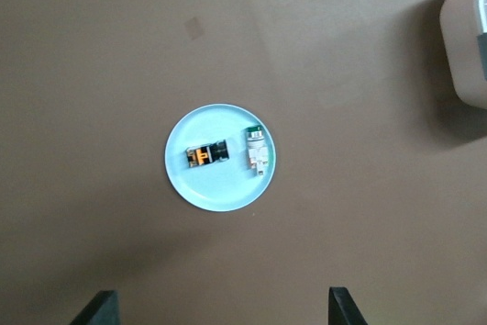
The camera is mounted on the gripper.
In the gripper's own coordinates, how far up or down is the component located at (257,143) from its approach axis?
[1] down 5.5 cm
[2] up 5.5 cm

2

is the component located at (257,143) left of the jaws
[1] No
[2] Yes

1

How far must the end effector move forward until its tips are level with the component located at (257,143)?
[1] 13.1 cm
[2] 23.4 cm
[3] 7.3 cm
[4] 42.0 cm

4

